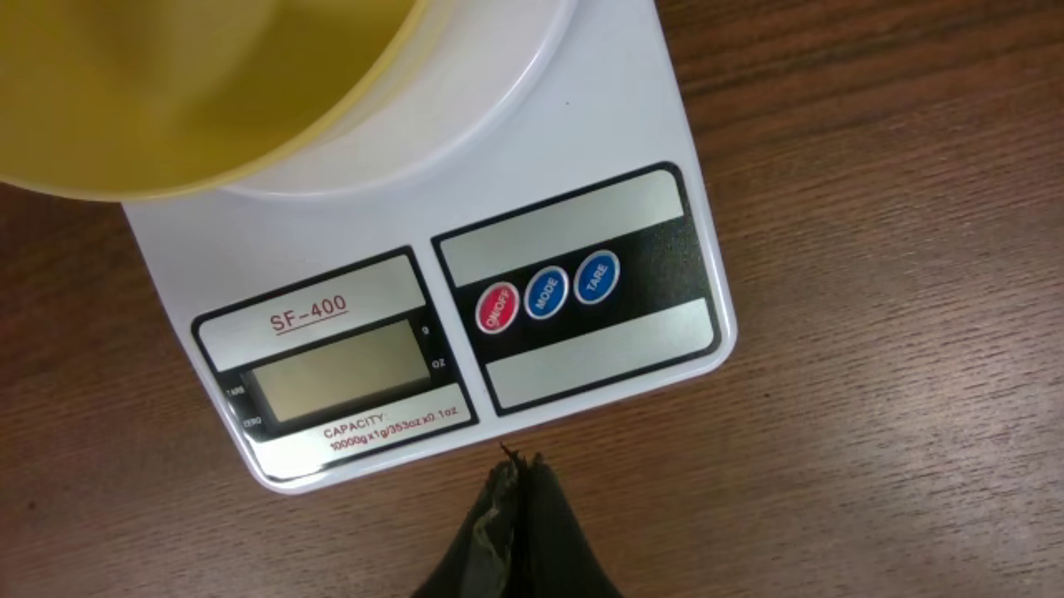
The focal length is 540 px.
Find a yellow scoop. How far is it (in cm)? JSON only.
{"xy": [168, 92], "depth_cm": 12.3}
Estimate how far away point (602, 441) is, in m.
0.176
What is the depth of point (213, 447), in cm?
18.2
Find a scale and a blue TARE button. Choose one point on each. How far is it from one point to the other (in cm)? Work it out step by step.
Scale: at (449, 283), depth ~ 14.9 cm
Blue TARE button: at (596, 279), depth ~ 14.9 cm
Gap across the image ~ 4.0 cm
Depth gap = 14.9 - 14.9 = 0.0 cm
Straight-line distance = sqrt(gap across the image**2 + depth gap**2) = sqrt(4.0**2 + 0.0**2) = 4.0 cm
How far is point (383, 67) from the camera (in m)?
0.080
